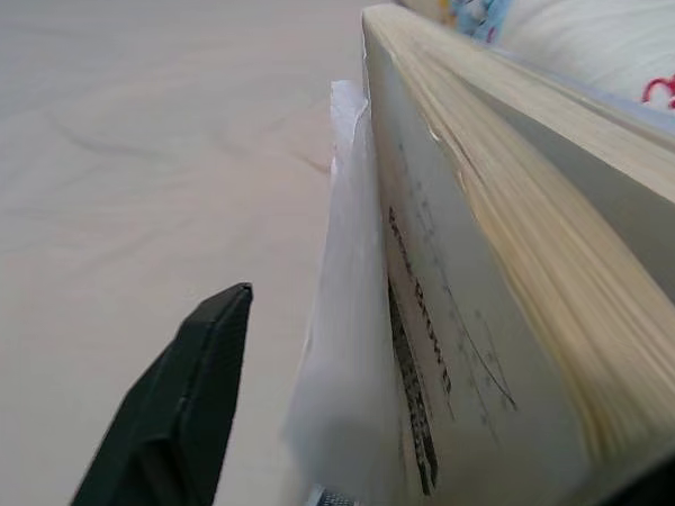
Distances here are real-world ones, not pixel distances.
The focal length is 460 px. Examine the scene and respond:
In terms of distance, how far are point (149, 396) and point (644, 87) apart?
1.121 ft

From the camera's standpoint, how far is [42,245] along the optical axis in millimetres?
356

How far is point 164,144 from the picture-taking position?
17.58 inches

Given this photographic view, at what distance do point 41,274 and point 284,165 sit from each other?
0.669 ft

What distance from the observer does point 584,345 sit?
0.198ft

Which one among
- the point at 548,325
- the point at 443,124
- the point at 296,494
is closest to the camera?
the point at 548,325

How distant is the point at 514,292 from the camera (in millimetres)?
68

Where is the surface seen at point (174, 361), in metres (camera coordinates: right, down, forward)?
(-0.028, 0.018, 0.079)

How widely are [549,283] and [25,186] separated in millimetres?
470

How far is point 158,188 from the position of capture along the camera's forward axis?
39.8cm

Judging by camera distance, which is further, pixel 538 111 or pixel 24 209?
pixel 24 209

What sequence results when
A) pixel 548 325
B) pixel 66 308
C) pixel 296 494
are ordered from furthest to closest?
pixel 66 308 → pixel 296 494 → pixel 548 325

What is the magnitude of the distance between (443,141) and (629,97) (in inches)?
11.09

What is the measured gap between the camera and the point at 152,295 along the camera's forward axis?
12.34 inches

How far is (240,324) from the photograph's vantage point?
0.099m

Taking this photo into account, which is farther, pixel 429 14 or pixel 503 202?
pixel 429 14

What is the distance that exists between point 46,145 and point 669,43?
21.07 inches

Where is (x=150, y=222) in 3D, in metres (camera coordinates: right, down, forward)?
(-0.149, -0.025, 0.367)

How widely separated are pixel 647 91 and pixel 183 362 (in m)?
0.331

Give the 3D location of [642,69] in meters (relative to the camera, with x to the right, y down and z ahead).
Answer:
(0.202, -0.122, 0.298)

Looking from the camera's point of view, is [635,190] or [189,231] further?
[189,231]

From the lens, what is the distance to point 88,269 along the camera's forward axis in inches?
13.19

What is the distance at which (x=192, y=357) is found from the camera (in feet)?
0.260
